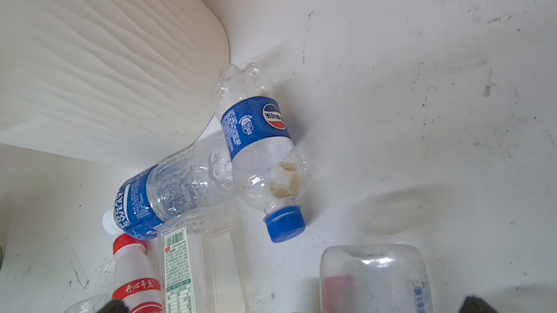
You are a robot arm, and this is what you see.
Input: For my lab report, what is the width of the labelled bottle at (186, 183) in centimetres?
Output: 5.1 cm
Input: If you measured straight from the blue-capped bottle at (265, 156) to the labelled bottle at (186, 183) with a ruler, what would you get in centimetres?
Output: 8.0 cm
